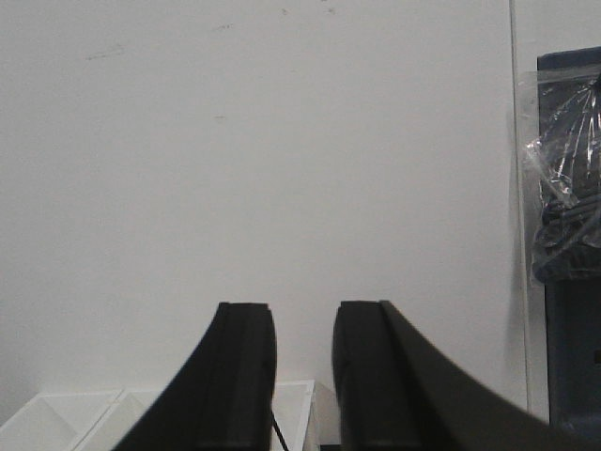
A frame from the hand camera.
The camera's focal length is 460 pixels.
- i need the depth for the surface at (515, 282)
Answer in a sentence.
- That's 67.1 cm.
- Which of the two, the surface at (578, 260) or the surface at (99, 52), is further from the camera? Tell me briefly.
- Farther: the surface at (99, 52)
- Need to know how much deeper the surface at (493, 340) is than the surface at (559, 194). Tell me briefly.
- Around 11.7 cm deeper.
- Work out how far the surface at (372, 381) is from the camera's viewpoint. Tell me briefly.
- Maybe 8.4 cm.
